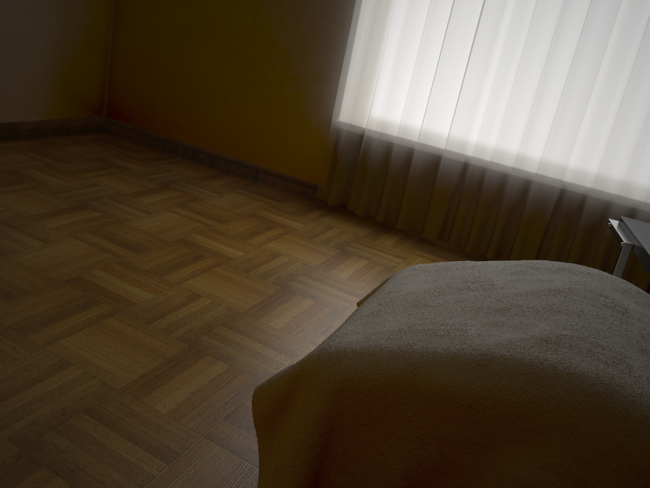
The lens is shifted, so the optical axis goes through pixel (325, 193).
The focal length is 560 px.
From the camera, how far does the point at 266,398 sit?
1082 millimetres

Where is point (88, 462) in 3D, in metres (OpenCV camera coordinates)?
(-0.48, 0.55, 1.14)

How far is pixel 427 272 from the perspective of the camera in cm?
139

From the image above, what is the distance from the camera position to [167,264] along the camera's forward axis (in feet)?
6.74

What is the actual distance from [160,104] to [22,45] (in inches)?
32.0

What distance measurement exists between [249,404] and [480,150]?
1.69m

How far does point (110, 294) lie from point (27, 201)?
881 mm

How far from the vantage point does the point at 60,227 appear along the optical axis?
2.19 metres

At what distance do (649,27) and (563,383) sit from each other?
1941 millimetres

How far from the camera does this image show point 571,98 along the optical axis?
2.41 metres

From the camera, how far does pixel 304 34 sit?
302cm

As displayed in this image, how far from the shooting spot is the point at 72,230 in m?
2.18

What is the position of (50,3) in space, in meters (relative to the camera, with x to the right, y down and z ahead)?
(-1.55, -1.07, 3.17)

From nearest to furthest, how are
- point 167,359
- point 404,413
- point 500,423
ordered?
point 500,423, point 404,413, point 167,359

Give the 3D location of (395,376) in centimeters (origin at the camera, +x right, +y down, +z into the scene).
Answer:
(12, 30, 93)

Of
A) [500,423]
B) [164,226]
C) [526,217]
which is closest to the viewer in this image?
[500,423]

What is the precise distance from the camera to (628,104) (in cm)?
232

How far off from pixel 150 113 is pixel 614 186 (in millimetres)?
2675

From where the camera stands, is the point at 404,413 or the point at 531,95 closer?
the point at 404,413

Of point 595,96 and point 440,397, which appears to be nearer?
point 440,397

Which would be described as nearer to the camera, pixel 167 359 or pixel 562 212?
pixel 167 359

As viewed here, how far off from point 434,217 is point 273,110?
1.10m

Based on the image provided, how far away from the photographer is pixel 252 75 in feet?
10.5
